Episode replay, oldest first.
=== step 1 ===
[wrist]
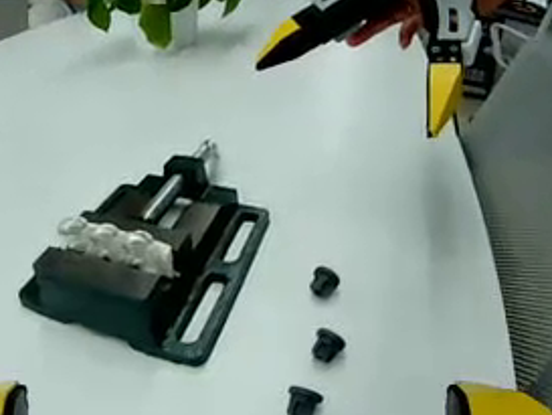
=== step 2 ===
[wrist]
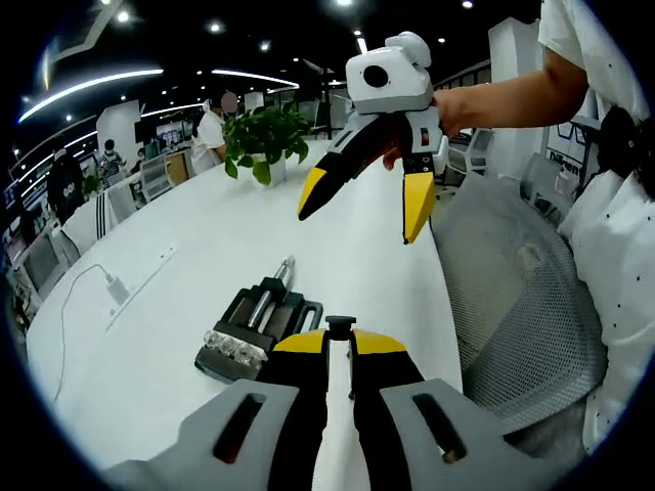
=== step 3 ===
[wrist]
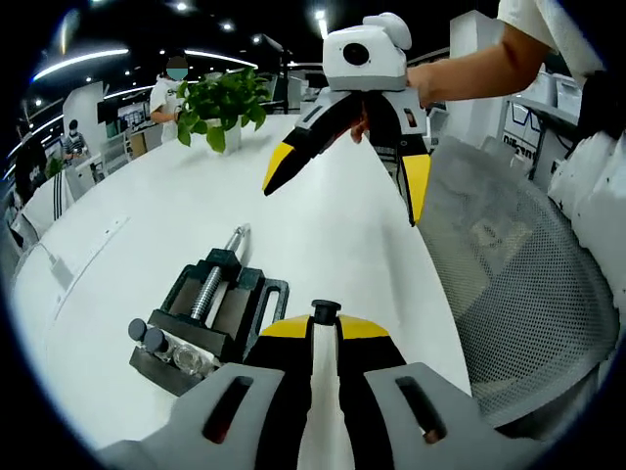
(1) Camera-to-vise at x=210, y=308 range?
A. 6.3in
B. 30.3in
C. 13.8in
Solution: A
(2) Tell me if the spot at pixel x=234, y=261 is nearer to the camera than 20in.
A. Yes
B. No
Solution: A
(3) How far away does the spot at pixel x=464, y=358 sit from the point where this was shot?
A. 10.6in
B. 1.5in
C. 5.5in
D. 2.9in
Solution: C
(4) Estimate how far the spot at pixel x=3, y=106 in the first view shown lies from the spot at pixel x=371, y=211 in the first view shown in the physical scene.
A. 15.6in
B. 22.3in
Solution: B
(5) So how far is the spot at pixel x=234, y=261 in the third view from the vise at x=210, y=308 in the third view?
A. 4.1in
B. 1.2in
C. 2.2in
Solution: C
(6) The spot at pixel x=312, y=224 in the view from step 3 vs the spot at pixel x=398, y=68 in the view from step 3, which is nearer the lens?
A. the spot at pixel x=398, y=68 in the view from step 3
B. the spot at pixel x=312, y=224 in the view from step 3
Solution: A
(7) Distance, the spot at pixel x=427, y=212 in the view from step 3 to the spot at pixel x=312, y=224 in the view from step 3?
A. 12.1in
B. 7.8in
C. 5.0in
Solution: B
